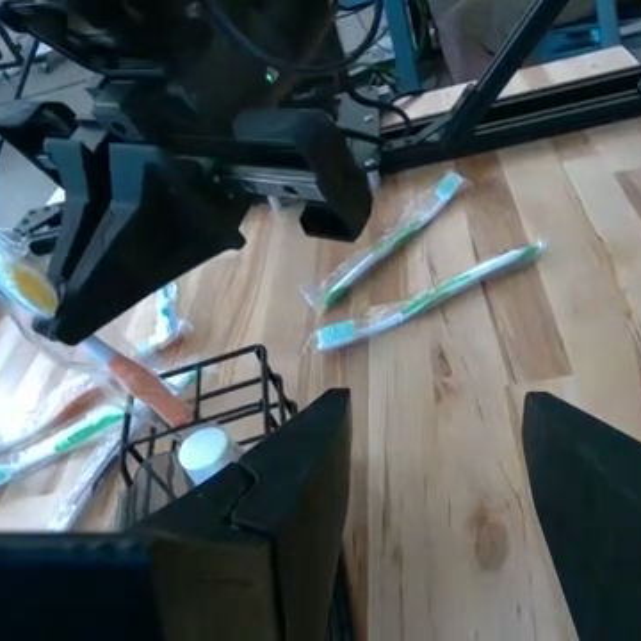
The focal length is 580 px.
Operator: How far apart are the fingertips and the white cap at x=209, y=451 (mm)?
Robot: Something like 166 millimetres.
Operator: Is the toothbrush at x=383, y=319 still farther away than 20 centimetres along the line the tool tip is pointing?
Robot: Yes.
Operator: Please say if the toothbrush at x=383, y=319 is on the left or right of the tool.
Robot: From what I can see, left.
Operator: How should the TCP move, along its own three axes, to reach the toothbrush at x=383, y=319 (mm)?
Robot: Go 12 millimetres left, 87 millimetres down and 311 millimetres forward.
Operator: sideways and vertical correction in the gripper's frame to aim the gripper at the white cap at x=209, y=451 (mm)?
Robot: The in-plane displacement from the gripper axis to the white cap at x=209, y=451 amounts to 86 millimetres left and 80 millimetres down.
